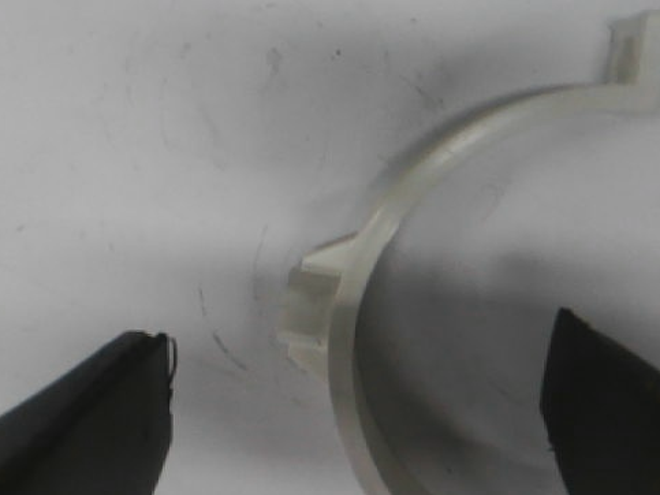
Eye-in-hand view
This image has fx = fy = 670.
Question: Which one is deeper in the image, the surface at column 607, row 350 or the surface at column 272, row 409?
Answer: The surface at column 272, row 409

Question: how much further is the surface at column 232, row 338 than the surface at column 110, row 349 from the cam
Answer: ~5.8 cm

Question: How far from the camera would you say the surface at column 246, row 178 is?
Answer: ~15.9 cm

Question: Work out how far the surface at column 407, row 99 is from the camera's viewpoint.
Answer: ~15.3 cm

Question: the depth at the surface at column 146, row 316?
Answer: ~16.6 cm

Question: How far apart are the surface at column 407, row 99 and the surface at column 146, row 316 in real space, point to point?
Answer: ~8.2 cm

Question: If I drew a straight line from the surface at column 272, row 409 to the surface at column 607, row 350, how long would it be?
Answer: ~9.0 cm

Question: how far the surface at column 232, row 338 from the surface at column 246, row 178
Answer: ~3.9 cm

